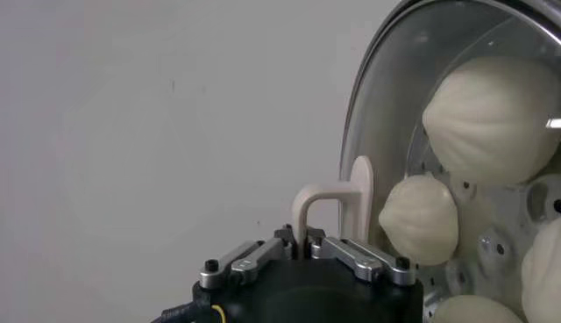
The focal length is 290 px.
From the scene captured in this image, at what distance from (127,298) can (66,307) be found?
107 mm

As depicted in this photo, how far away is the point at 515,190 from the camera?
17.8cm

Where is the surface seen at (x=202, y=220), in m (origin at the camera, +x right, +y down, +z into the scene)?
(-0.135, 0.094, 0.482)

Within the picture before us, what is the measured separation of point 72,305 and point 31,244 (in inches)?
4.82

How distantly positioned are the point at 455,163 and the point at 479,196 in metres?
0.06

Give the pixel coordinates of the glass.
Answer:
(394, 114)

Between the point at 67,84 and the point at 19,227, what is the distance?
0.25m

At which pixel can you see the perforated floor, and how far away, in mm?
(491, 250), 199 mm

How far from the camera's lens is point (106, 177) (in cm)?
47.6

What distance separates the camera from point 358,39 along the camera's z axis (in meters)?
0.47

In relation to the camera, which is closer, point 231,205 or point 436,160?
point 436,160

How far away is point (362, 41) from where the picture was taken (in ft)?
1.53

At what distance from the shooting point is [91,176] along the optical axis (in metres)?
0.48

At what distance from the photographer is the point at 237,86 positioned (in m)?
0.48

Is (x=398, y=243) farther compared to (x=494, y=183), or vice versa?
(x=398, y=243)

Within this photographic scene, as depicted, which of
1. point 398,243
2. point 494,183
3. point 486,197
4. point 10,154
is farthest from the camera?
point 10,154

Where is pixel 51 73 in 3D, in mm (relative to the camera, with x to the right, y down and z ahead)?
(-382, -149, 469)

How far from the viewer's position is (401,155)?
11.44 inches

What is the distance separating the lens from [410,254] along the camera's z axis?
0.24 metres
